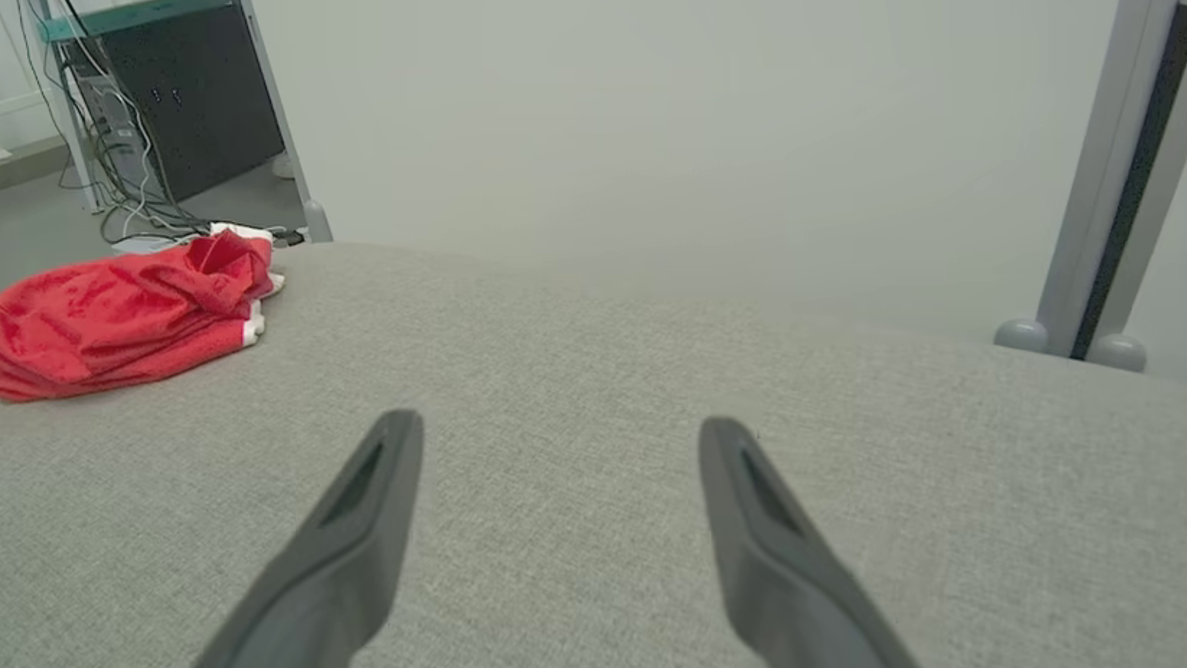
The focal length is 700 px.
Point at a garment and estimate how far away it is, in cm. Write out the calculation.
Pixel: (118, 309)
Edges: (122, 254), (161, 380)
Apparent size = sqrt((161 - 122)^2 + (380 - 254)^2) = 132 px
True size ≈ 8.1 cm
Depth = focal length * true size / apparent size = 700 * 8.1 / 132 = 43.0 cm
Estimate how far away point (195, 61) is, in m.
2.058
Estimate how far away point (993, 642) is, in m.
0.209
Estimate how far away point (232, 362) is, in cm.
41.8
